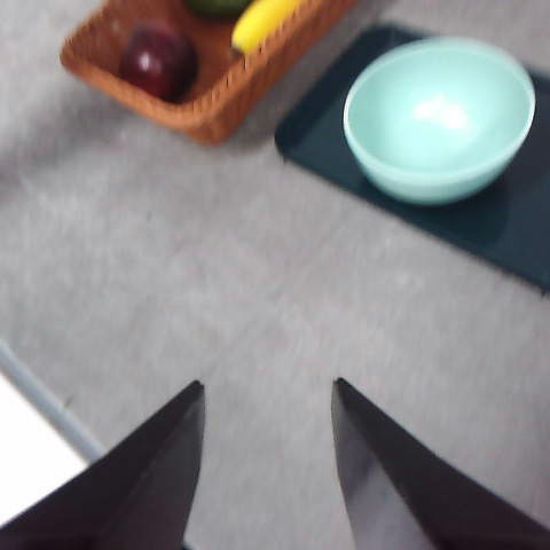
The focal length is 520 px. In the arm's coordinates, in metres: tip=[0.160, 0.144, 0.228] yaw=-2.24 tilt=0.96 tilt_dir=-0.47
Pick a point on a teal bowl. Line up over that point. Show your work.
Teal bowl: pixel (438, 114)
Going straight down, the gripper lands at: (364, 514)
Error right in the image ≈ 0.085 m
Error up in the image ≈ 0.276 m
Image right, in the arm's axes = (cos(yaw), sin(yaw)) = (cos(-2.24), sin(-2.24)) = (-0.620, -0.784)
Image up, in the arm's axes = (-sin(yaw), cos(yaw)) = (0.784, -0.620)
Move = error right * image right + error up * image up = 0.085 * (-0.620, -0.784) + 0.276 * (0.784, -0.620) = (0.164, -0.238) m
New position = tip + move = (0.160, 0.144) + (0.164, -0.238) = (0.324, -0.094) m
Length of the move = sqrt(0.164^2 + (-0.238)^2) = 0.289 m
Lined up before the move (within 0.02 m)? 0.289 >= 0.02, so no
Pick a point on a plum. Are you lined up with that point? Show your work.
Plum: pixel (158, 60)
Going straight down, the gripper lands at: (364, 514)
Error right in the image ≈ -0.131 m
Error up in the image ≈ 0.344 m
Image right, in the arm's axes = (cos(yaw), sin(yaw)) = (cos(-2.24), sin(-2.24)) = (-0.620, -0.784)
Image up, in the arm's axes = (-sin(yaw), cos(yaw)) = (0.784, -0.620)
Move = error right * image right + error up * image up = -0.131 * (-0.620, -0.784) + 0.344 * (0.784, -0.620) = (0.351, -0.111) m
New position = tip + move = (0.160, 0.144) + (0.351, -0.111) = (0.511, 0.033) m
Length of the move = sqrt(0.351^2 + (-0.111)^2) = 0.368 m
Lined up (within 0.02 m)? 0.368 >= 0.02, so no
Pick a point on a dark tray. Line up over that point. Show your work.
Dark tray: pixel (548, 218)
Going straight down, the gripper lands at: (364, 514)
Error right in the image ≈ 0.141 m
Error up in the image ≈ 0.178 m
Image right, in the arm's axes = (cos(yaw), sin(yaw)) = (cos(-2.24), sin(-2.24)) = (-0.620, -0.784)
Image up, in the arm's axes = (-sin(yaw), cos(yaw)) = (0.784, -0.620)
Move = error right * image right + error up * image up = 0.141 * (-0.620, -0.784) + 0.178 * (0.784, -0.620) = (0.052, -0.221) m
New position = tip + move = (0.160, 0.144) + (0.052, -0.221) = (0.212, -0.077) m
Length of the move = sqrt(0.052^2 + (-0.221)^2) = 0.227 m
Lined up before the move (within 0.02 m)? 0.227 >= 0.02, so no
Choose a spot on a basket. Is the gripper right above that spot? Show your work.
Basket: pixel (232, 80)
Going straight down, the gripper lands at: (364, 514)
Error right in the image ≈ -0.064 m
Error up in the image ≈ 0.296 m
Image right, in the arm's axes = (cos(yaw), sin(yaw)) = (cos(-2.24), sin(-2.24)) = (-0.620, -0.784)
Image up, in the arm's axes = (-sin(yaw), cos(yaw)) = (0.784, -0.620)
Move = error right * image right + error up * image up = -0.064 * (-0.620, -0.784) + 0.296 * (0.784, -0.620) = (0.272, -0.133) m
New position = tip + move = (0.160, 0.144) + (0.272, -0.133) = (0.432, 0.011) m
Length of the move = sqrt(0.272^2 + (-0.133)^2) = 0.303 m
Lined up (within 0.02 m)? 0.303 >= 0.02, so no
